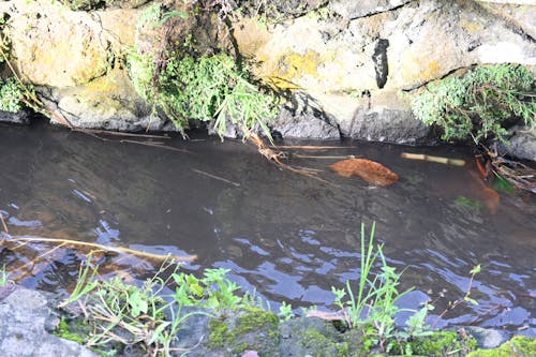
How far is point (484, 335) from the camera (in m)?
2.080
